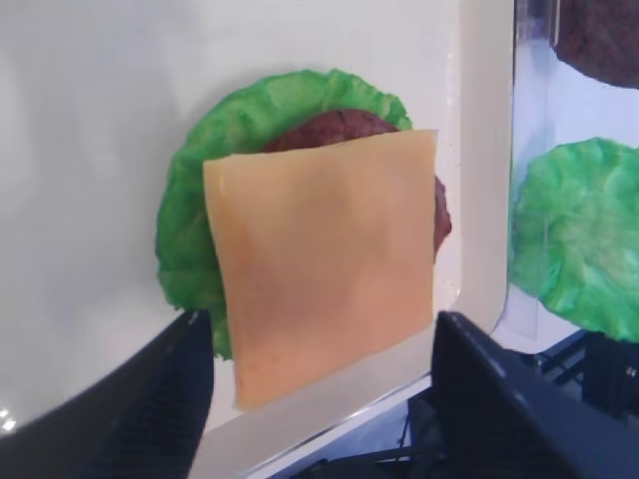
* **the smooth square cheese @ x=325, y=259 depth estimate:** 6.3 inches
